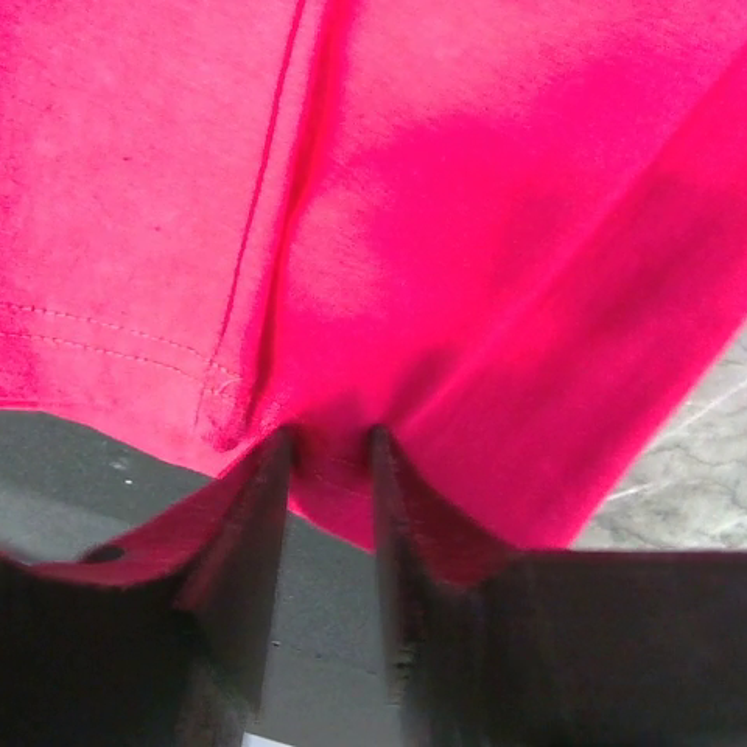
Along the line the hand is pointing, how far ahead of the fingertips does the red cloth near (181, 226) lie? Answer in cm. 2.2 cm.
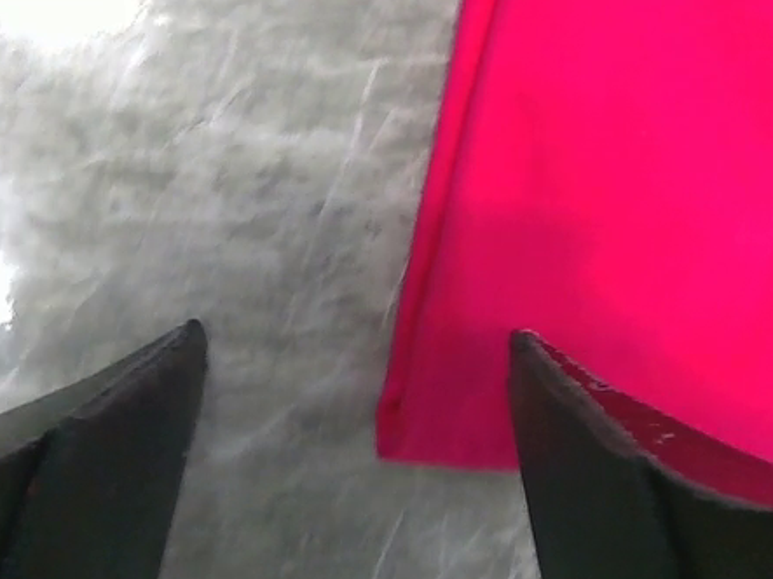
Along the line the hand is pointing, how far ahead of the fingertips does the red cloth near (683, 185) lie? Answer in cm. 4.9 cm.
